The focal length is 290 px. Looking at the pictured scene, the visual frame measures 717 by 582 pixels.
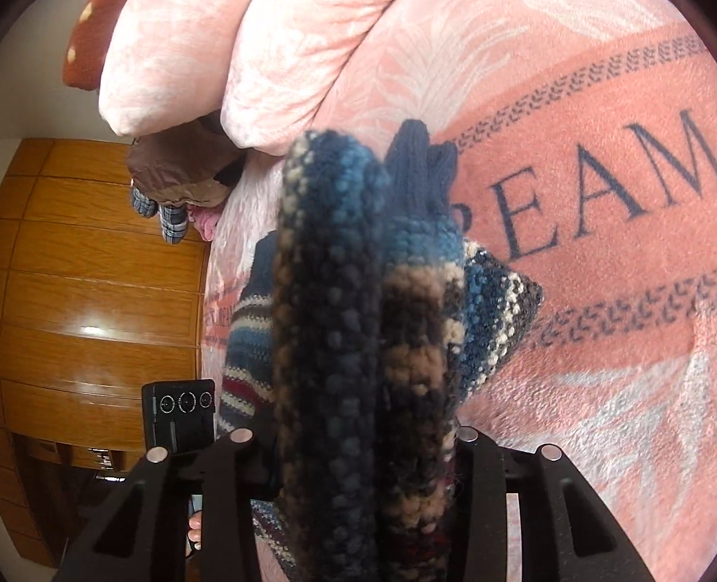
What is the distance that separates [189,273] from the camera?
1.94 metres

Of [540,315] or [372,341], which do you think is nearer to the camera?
[372,341]

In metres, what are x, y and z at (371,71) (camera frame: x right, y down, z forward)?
(0.015, -0.243, 0.255)

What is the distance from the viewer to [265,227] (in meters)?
0.43

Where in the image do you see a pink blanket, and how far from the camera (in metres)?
(591, 276), 0.087 metres

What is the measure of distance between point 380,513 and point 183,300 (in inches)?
87.66

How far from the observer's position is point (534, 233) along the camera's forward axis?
0.354ft

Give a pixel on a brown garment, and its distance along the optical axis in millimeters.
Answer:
(182, 176), 663 millimeters

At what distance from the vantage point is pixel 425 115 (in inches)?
7.07

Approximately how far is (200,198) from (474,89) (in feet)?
2.61

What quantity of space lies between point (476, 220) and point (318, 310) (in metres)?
0.10

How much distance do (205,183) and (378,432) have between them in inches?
32.55

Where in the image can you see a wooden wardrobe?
(91, 290)

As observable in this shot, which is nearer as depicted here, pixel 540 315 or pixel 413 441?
pixel 413 441

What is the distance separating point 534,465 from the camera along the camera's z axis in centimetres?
6.2

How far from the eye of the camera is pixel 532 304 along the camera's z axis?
9.9 centimetres

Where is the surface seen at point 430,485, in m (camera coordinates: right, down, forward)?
(0.018, 0.048, 0.059)

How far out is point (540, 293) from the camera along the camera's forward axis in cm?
10.1

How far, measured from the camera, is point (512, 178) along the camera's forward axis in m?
0.12

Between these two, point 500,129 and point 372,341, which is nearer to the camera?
point 372,341
